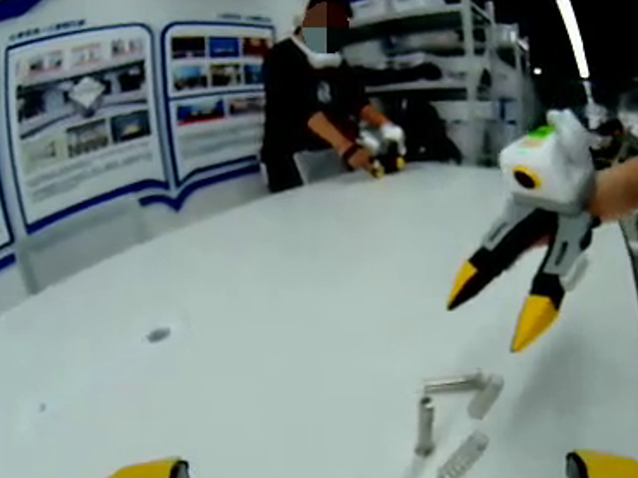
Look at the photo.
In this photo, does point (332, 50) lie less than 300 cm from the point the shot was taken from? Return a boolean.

True

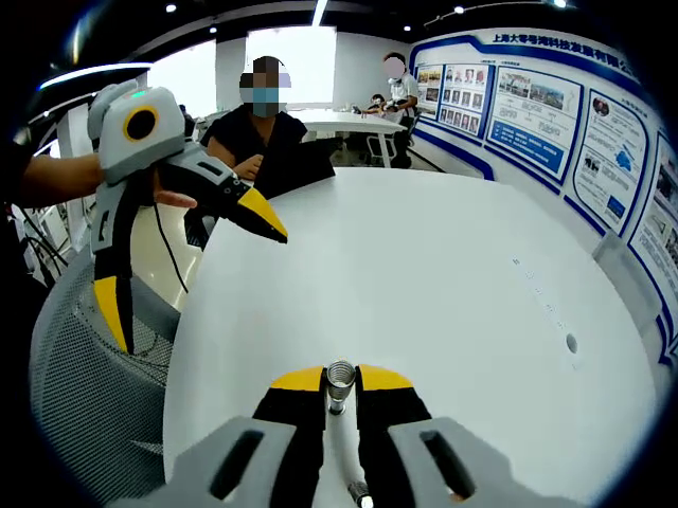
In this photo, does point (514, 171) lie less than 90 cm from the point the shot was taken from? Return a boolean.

False

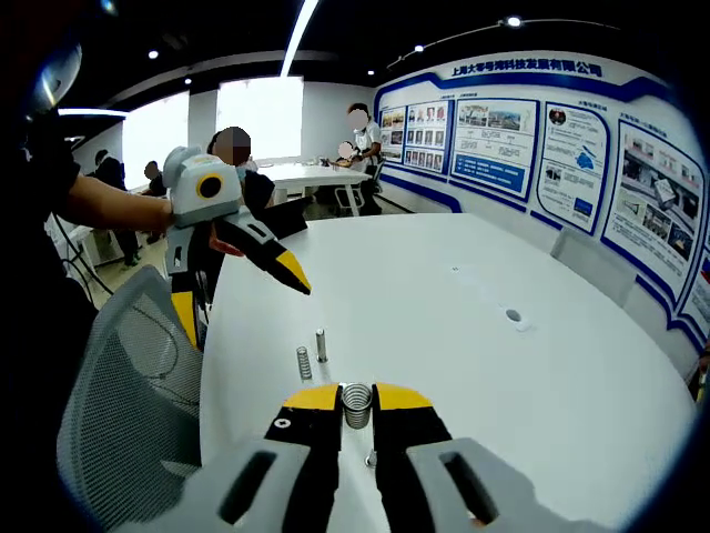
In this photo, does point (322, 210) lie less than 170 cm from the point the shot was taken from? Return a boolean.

False

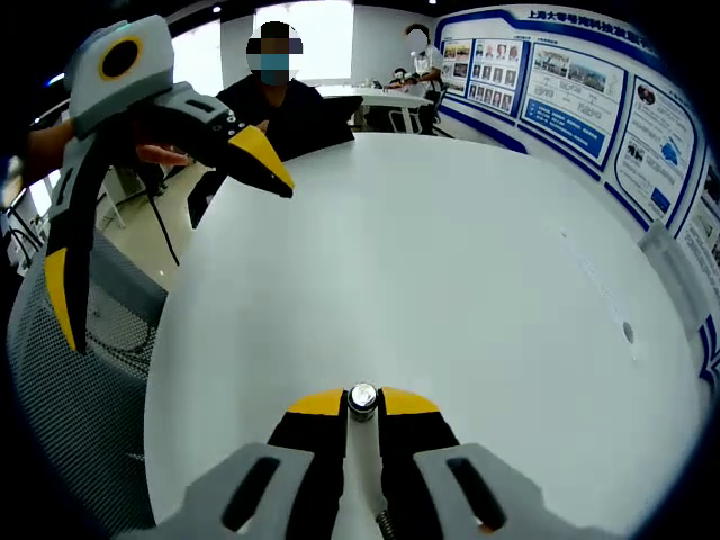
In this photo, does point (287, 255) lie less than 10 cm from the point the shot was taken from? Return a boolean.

False

